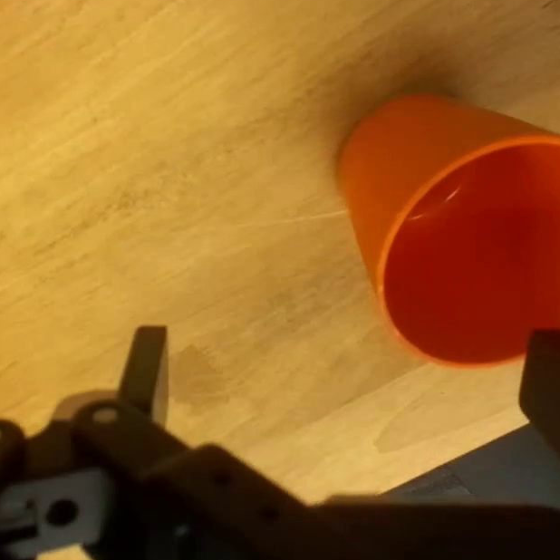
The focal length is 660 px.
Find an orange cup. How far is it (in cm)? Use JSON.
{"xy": [487, 199], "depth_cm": 25.3}
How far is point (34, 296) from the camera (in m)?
0.277
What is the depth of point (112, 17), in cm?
22.4
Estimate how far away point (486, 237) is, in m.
0.248
